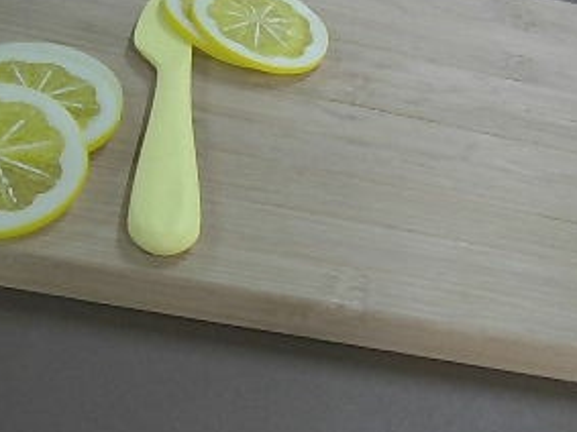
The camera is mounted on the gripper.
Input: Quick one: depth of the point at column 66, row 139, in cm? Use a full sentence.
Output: The point at column 66, row 139 lies at roughly 31.1 cm from the camera.
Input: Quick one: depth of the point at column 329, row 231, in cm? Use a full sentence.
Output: The point at column 329, row 231 lies at roughly 32.1 cm from the camera.
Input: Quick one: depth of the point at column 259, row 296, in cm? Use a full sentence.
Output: The point at column 259, row 296 lies at roughly 29.7 cm from the camera.
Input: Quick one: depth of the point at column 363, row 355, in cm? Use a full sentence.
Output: The point at column 363, row 355 lies at roughly 30.7 cm from the camera.
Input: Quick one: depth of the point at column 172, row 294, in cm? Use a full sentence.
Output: The point at column 172, row 294 lies at roughly 29.7 cm from the camera.
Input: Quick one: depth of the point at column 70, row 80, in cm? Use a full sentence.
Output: The point at column 70, row 80 lies at roughly 34.2 cm from the camera.
